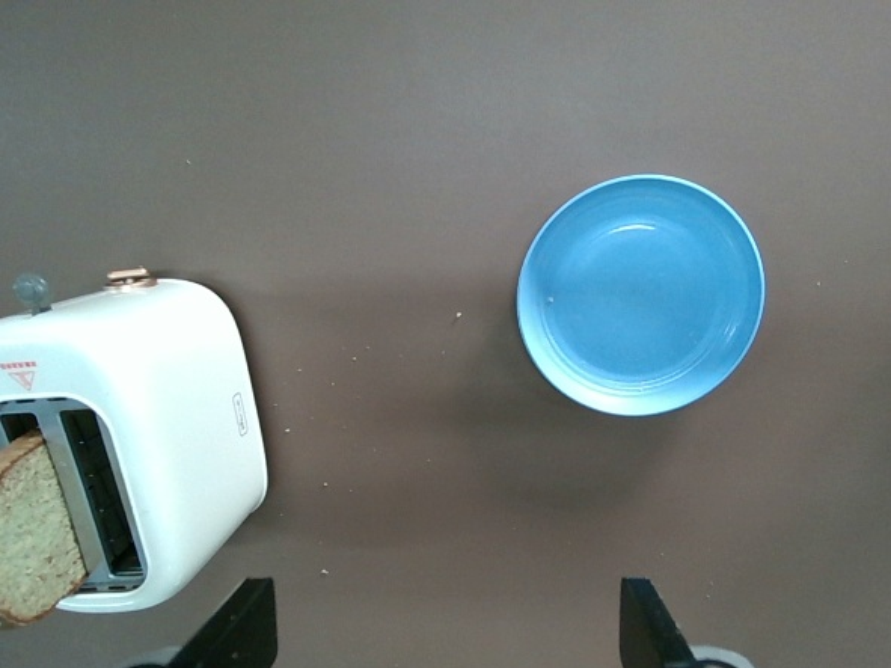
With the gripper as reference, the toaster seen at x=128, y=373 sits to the left.
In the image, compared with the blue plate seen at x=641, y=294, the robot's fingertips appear lower.
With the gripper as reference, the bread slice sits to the left.
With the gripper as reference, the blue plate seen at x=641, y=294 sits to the right.
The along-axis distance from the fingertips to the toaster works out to 8.5 inches.
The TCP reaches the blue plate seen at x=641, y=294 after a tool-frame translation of 5.5 inches to the right, 3.7 inches up and 13.2 inches forward.
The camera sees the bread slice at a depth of 15.0 inches.
